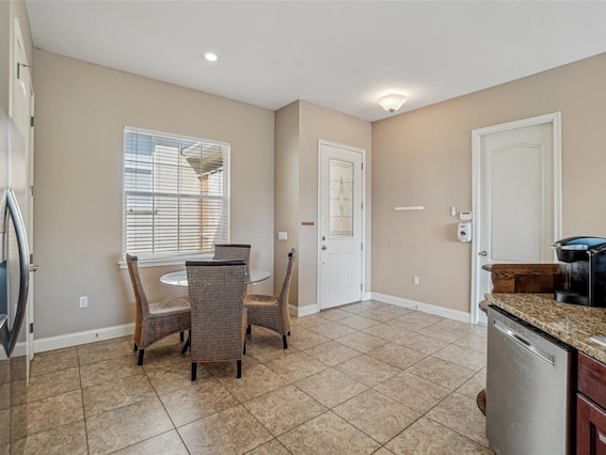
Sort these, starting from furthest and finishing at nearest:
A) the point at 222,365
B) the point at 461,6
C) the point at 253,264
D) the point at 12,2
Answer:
the point at 253,264 → the point at 222,365 → the point at 461,6 → the point at 12,2

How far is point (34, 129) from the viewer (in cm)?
312

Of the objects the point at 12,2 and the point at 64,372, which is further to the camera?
the point at 64,372

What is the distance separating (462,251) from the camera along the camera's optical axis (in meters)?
4.11

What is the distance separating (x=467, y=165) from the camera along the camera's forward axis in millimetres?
4055

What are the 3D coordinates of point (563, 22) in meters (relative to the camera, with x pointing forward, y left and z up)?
(2.57, -2.10, 1.64)

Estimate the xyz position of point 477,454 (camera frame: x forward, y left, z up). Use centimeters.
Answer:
(177, -97, -125)

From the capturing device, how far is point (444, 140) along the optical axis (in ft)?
14.1

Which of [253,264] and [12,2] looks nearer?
[12,2]

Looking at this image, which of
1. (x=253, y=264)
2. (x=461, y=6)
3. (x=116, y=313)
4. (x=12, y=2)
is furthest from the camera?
(x=253, y=264)

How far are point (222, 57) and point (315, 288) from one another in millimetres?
3016

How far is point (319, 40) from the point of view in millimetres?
2899

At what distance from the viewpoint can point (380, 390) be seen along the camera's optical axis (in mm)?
2467

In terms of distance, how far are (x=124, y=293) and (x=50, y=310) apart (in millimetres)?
634

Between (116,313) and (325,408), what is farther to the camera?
(116,313)

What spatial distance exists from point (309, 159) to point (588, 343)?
12.1ft

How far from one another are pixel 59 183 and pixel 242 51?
7.21 ft

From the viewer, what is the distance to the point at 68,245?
3.27 m

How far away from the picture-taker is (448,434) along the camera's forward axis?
76.9 inches

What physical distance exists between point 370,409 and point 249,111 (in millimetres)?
3860

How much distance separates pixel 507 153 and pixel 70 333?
512cm

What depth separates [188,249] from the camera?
4.02 metres

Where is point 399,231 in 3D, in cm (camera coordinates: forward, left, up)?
(483, -145, -5)
